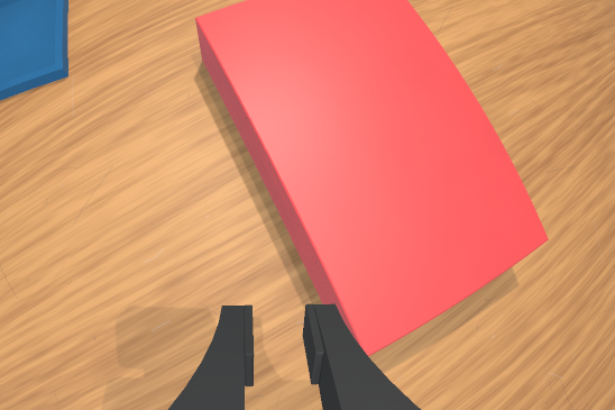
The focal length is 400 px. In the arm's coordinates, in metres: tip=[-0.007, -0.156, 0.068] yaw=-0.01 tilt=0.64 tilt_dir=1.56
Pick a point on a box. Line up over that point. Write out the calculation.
Box: at (369, 149)
Going straight down, the gripper lands at: (261, 310)
Error right in the picture ≈ 0.058 m
Error up in the picture ≈ 0.086 m
Picture right, in the arm's axes = (cos(yaw), sin(yaw)) = (cos(-0.01), sin(-0.01)) = (1.000, -0.010)
Picture up, in the arm's axes = (-sin(yaw), cos(yaw)) = (0.010, 1.000)
Move = error right · picture right + error up · picture up = 0.058 · (1.000, -0.010) + 0.086 · (0.010, 1.000) = (0.059, 0.085) m
New position = tip + move = (-0.007, -0.156) + (0.059, 0.085) = (0.052, -0.071) m
Length of the move = √(0.059² + 0.085²) = 0.103 m
Already lined up (within 0.02 m)? 0.103 ≥ 0.02, so no
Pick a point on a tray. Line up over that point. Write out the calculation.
Tray: at (7, 47)
Going straight down, the gripper lands at: (261, 310)
Error right in the picture ≈ -0.214 m
Error up in the picture ≈ 0.208 m
Picture right, in the arm's axes = (cos(yaw), sin(yaw)) = (cos(-0.01), sin(-0.01)) = (1.000, -0.010)
Picture up, in the arm's axes = (-sin(yaw), cos(yaw)) = (0.010, 1.000)
Move = error right · picture right + error up · picture up = -0.214 · (1.000, -0.010) + 0.208 · (0.010, 1.000) = (-0.212, 0.210) m
New position = tip + move = (-0.007, -0.156) + (-0.212, 0.210) = (-0.219, 0.054) m
Length of the move = √((-0.212)² + 0.210²) = 0.298 m
Already lined up (within 0.02 m)? 0.298 ≥ 0.02, so no
